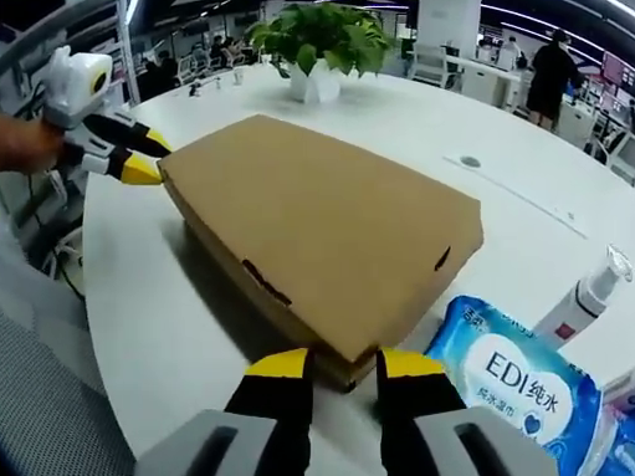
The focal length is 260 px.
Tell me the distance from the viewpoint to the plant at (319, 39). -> 48.7 cm
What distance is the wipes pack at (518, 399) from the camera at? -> 10.9 cm
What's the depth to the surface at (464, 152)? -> 42.1 cm
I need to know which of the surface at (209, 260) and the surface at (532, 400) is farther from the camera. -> the surface at (209, 260)
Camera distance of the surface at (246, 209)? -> 17.8 cm
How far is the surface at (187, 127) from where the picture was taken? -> 61.6 cm
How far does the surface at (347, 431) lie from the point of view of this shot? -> 14.6 cm
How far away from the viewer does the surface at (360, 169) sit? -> 20.1 cm
